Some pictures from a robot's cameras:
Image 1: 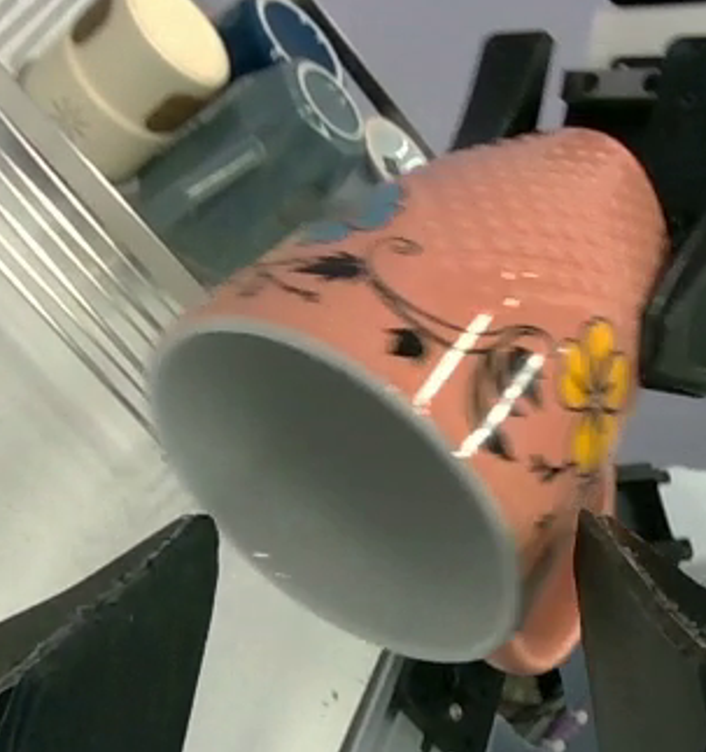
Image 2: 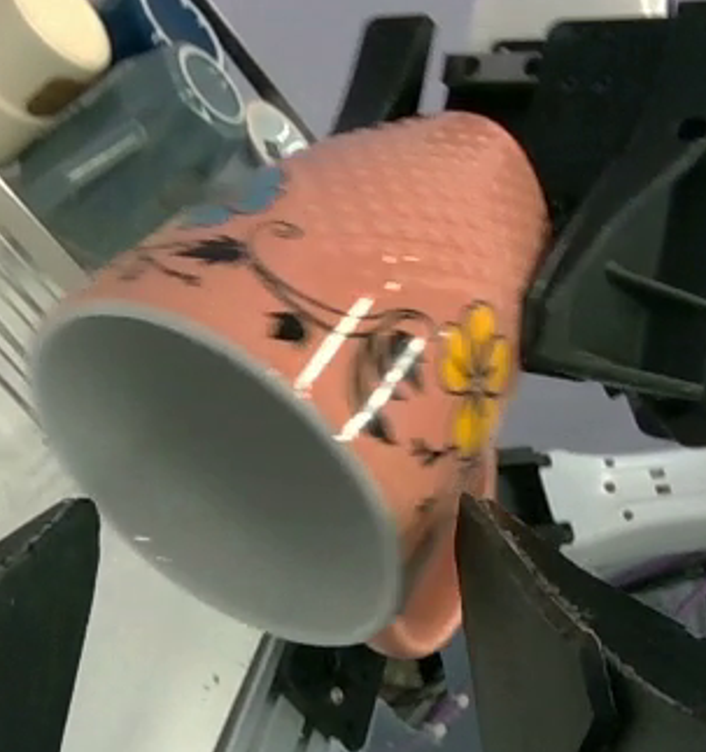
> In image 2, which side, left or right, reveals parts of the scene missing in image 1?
right
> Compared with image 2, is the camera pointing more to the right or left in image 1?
left
